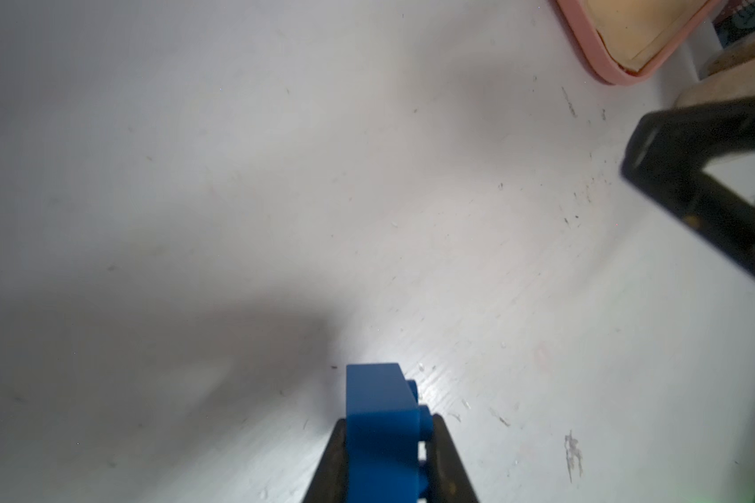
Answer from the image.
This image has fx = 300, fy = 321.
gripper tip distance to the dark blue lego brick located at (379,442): 0.016 m
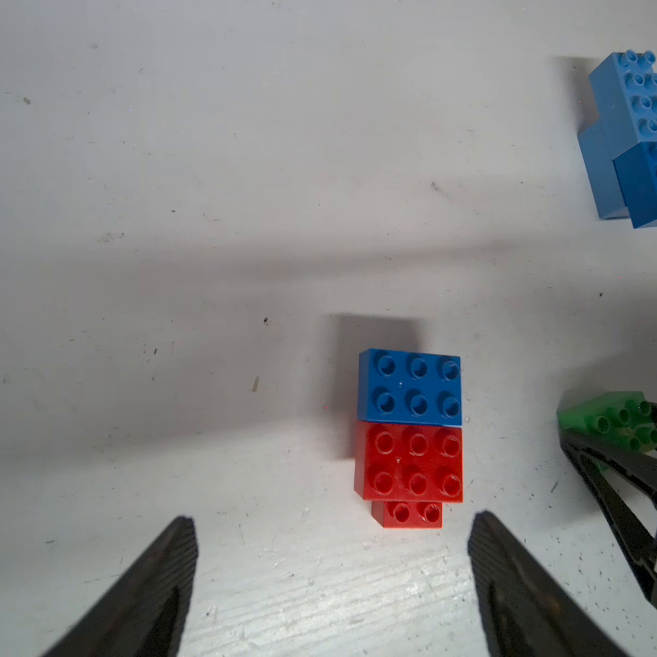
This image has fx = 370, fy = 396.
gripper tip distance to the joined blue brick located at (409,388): 0.092 m
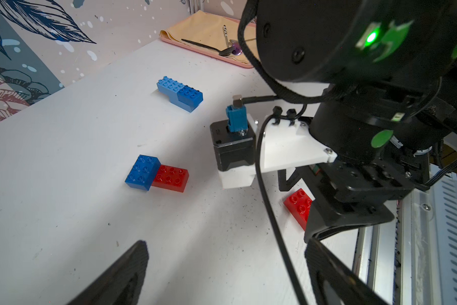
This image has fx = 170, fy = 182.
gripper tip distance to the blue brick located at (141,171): 0.220 m
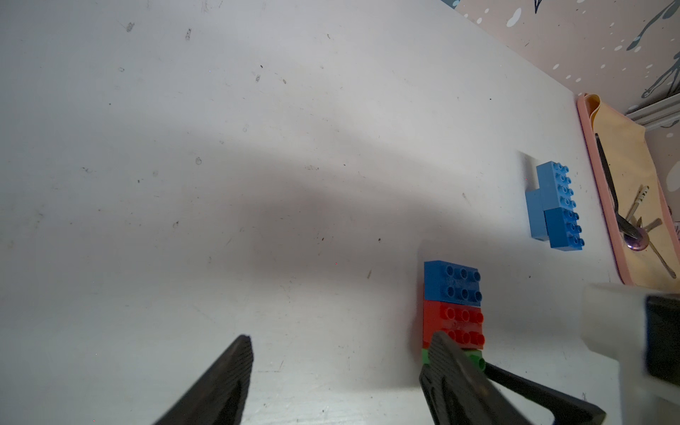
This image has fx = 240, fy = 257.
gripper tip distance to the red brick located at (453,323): 0.149 m
